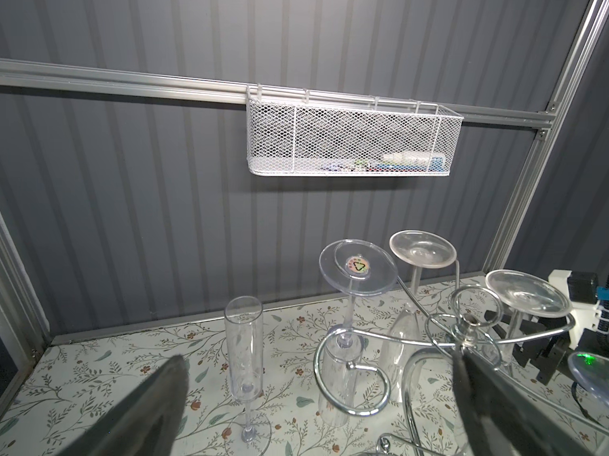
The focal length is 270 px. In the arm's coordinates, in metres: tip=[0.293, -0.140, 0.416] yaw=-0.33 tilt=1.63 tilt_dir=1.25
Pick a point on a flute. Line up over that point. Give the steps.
Flute: pixel (243, 349)
Where the gripper would land: below the picture
Offset right in the picture ≈ -0.079 m
Offset up in the picture ≈ 0.185 m
Picture right, in the arm's axes = (cos(yaw), sin(yaw)) = (cos(-0.33), sin(-0.33)) = (0.946, -0.324)
Picture up, in the arm's axes = (-sin(yaw), cos(yaw)) = (0.324, 0.946)
Move = offset right · picture right + offset up · picture up = -0.079 · (0.946, -0.324) + 0.185 · (0.324, 0.946) = (-0.015, 0.201) m
Target = tip + move = (0.293, -0.140) + (-0.015, 0.201) = (0.278, 0.061) m
Distance to move = √((-0.015)² + 0.201²) = 0.202 m
Lined up already (within 0.02 m)? 0.202 ≥ 0.02, so no
